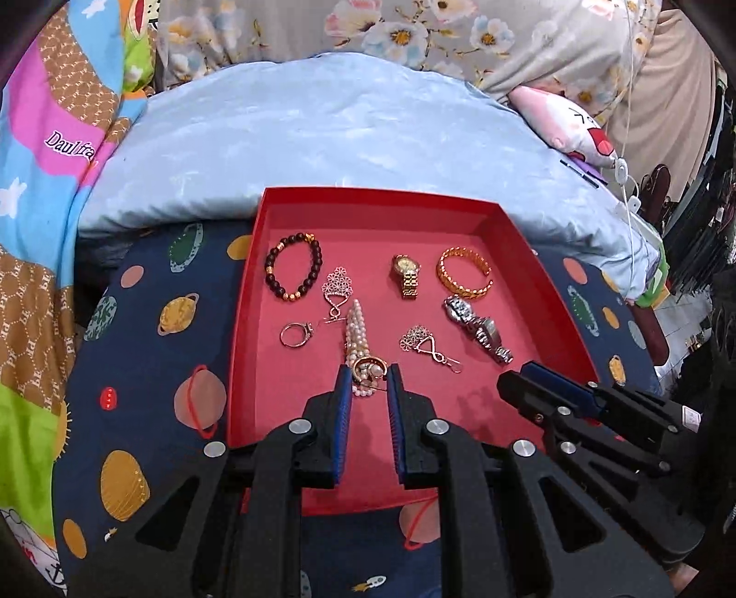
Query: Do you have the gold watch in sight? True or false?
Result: True
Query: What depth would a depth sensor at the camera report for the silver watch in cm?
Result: 21.2
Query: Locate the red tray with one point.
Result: (x=519, y=264)
